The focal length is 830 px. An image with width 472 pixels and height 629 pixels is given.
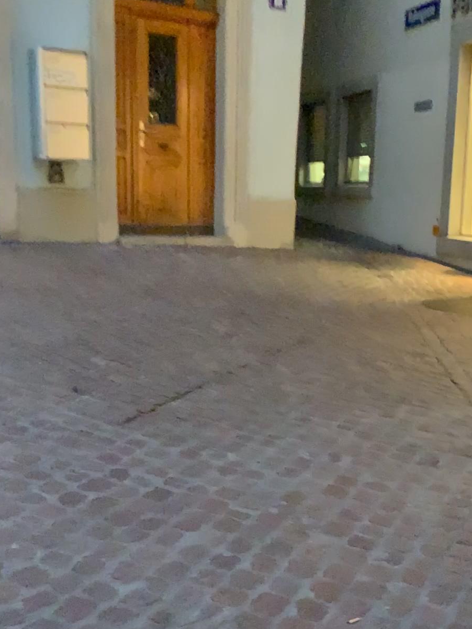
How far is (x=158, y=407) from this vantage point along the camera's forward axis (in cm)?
367

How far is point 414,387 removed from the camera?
14.0 ft

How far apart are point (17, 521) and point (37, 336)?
2.08 meters

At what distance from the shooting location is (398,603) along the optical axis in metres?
2.27

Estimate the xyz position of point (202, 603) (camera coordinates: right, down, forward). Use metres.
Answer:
(-0.09, 0.77, 2.20)

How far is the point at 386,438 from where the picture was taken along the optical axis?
352 cm

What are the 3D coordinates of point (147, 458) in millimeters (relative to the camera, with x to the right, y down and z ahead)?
(-333, 542, 3120)

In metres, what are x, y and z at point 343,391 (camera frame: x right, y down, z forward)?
(0.54, 0.39, 4.11)

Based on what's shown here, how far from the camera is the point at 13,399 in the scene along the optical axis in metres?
3.59

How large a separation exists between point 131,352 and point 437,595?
2.47m

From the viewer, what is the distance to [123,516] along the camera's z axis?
2653 millimetres

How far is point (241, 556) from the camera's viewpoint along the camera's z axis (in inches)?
97.4

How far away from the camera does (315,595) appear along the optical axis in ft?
7.50

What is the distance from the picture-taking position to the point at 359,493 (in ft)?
9.75
